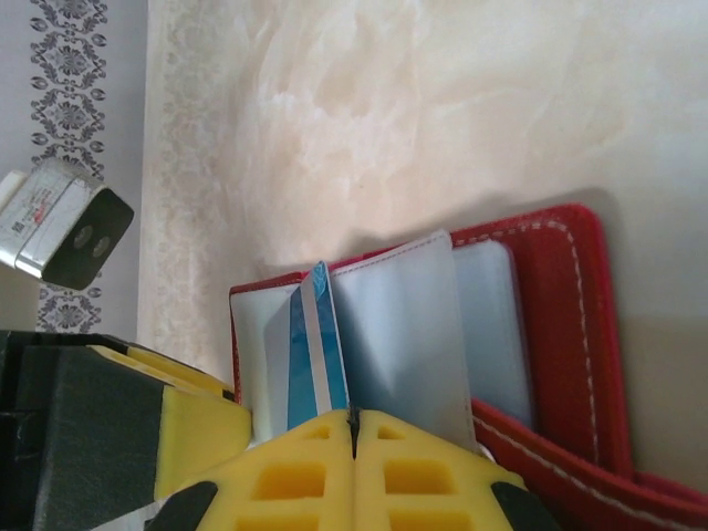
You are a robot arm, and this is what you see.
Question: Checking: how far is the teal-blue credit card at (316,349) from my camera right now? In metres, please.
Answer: 0.125 m.

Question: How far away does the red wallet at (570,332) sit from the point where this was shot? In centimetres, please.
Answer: 7.0 cm.

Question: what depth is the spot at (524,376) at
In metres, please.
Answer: 0.076 m.

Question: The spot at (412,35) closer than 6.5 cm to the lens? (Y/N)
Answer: N.

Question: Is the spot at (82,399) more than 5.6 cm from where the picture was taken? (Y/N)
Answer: Y.

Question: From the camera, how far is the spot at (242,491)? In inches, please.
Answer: 2.4 in.

